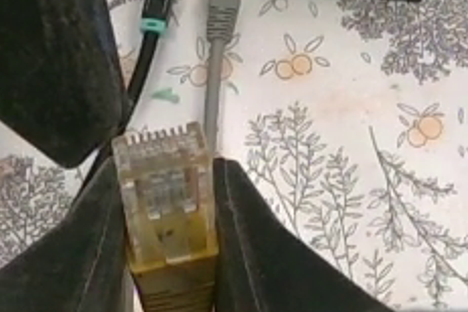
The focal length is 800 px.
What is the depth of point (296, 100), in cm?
34.8
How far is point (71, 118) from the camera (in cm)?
9.2
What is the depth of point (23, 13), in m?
0.085
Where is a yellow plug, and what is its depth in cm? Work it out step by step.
Location: (163, 278)
Opposite edges: (128, 233), (213, 222)
Apparent size = sqrt((213 - 128)^2 + (233 - 222)^2) = 86 px
Actual size ≈ 1.2 cm
Depth = focal length * actual size / apparent size = 800 * 1.2 / 86 = 11.2 cm
